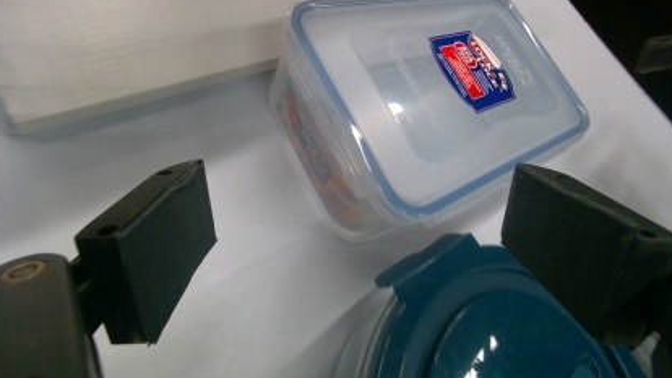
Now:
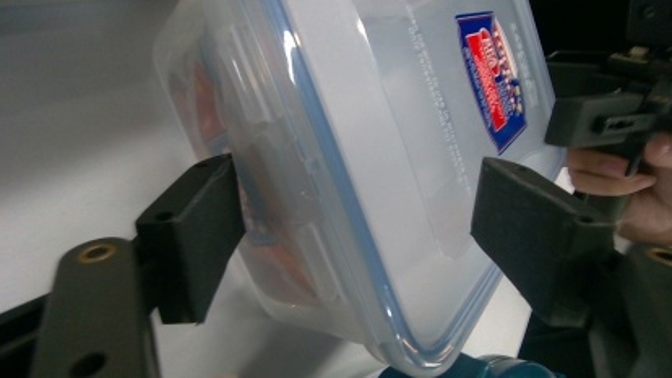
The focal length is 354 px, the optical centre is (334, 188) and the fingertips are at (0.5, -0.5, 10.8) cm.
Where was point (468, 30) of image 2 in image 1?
[441, 44]
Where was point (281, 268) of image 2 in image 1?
[337, 190]
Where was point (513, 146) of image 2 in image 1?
[496, 110]
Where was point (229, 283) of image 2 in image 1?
[314, 215]
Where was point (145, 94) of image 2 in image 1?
[264, 118]
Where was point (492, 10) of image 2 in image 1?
[469, 30]
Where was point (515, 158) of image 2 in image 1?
[500, 117]
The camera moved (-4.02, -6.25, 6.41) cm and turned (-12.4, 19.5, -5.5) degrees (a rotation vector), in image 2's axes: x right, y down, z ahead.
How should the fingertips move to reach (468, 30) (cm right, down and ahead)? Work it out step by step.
In image 1: (441, 44)
Lens distortion: small
With the camera's turn undone = (441, 44) rotated by (12.4, -19.5, 5.5) degrees = (340, -39)
Shift in x = 340 - 468 = -128 px
Pixels from centre = 340 - 334 = 6 px
Depth = (focal length * move right - pixels from centre * move ahead) / shift = (354 * (-4.02) - 6 * 6.41) / (-128) = (-1423.08 - 38.46) / (-128) = -1461.54 / (-128) = 11.4 cm
Right of the camera = (x - centre x) * depth / focal length = (468 - 334) * 11.4 / 354 = 4.3 cm
Down from the camera = (y - centre y) * depth / focal length = (30 - 188) * 11.4 / 354 = -5.1 cm
From the fingertips = (right, down, depth) - fingertips = (4.3, -5.1, 11.4) - (0.5, -0.5, 10.8) = (3.8, -4.6, 0.6) cm
Would closing now pinch that exact spot? no
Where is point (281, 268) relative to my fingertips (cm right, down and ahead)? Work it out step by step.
In image 1: (337, 190)
Lens distortion: small
With the camera's turn undone = (337, 190) rotated by (12.4, -19.5, 5.5) degrees = (214, 104)
Shift in y = 104 - 268 = -164 px
Pixels from centre = 104 - 188 = -84 px
Depth = (focal length * move down - pixels from centre * move ahead) / shift = (354 * (-6.25) - (-84) * 6.41) / (-164) = (-2212.5 - (-538.44)) / (-164) = -1674.06 / (-164) = 10.2 cm
Right of the camera = (x - centre x) * depth / focal length = (281 - 334) * 10.2 / 354 = -1.5 cm
Down from the camera = (y - centre y) * depth / focal length = (268 - 188) * 10.2 / 354 = 2.3 cm
From the fingertips = (right, down, depth) - fingertips = (-1.5, 2.3, 10.2) - (0.5, -0.5, 10.8) = (-2.0, 2.8, -0.6) cm
Would closing now pinch that exact spot? no
